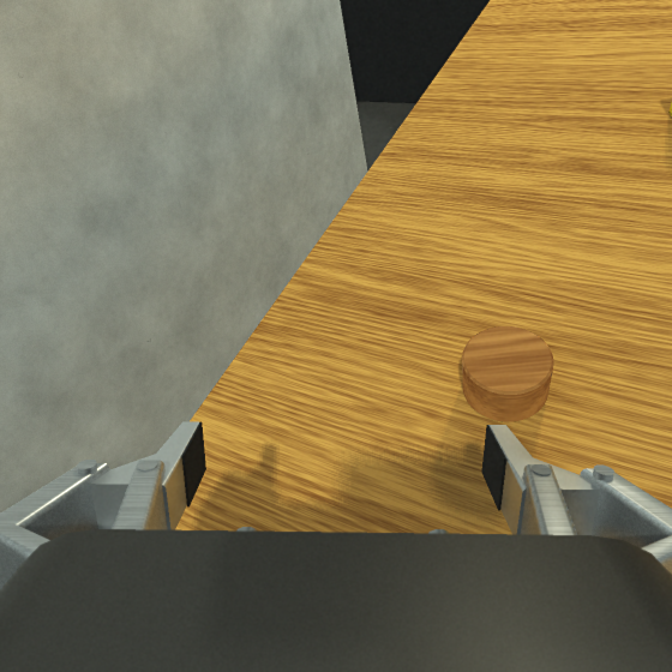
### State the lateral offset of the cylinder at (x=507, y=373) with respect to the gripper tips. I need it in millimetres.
From here, 70 millimetres to the right.

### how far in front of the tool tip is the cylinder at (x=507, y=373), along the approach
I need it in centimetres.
7.0 centimetres or so.

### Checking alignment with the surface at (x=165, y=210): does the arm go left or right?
Left, that's it.

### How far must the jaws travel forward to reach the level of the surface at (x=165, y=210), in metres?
0.378 metres more.

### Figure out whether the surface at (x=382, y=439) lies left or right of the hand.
Looks like right.

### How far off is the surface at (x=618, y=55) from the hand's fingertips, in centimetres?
Roughly 44.8 centimetres.

